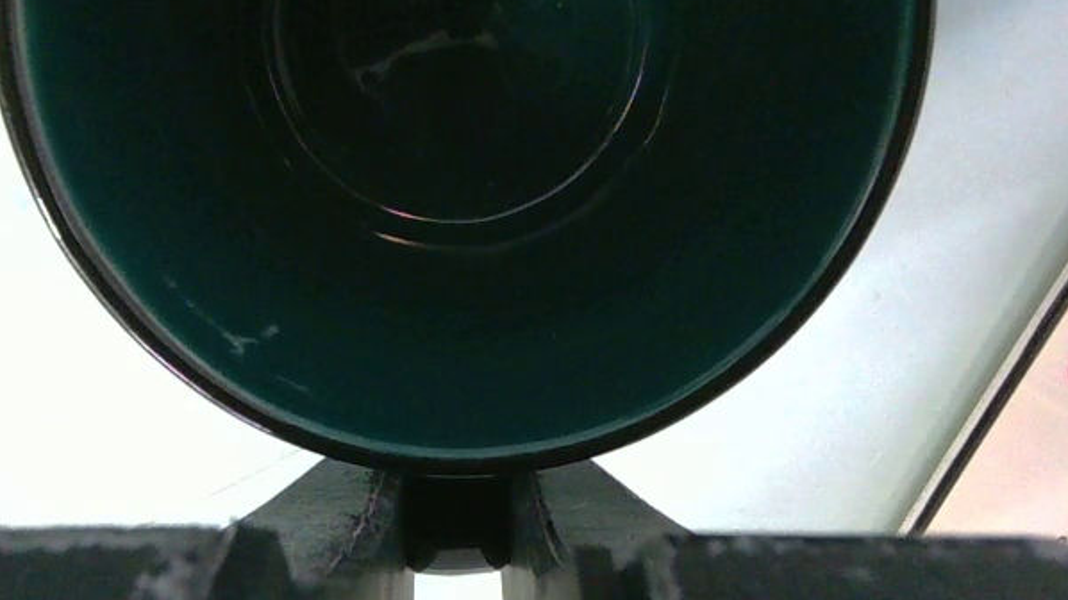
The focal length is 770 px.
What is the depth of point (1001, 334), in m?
0.261
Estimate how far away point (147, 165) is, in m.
0.102
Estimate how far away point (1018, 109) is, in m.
0.230
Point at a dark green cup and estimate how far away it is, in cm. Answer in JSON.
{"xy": [463, 125], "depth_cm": 15.0}
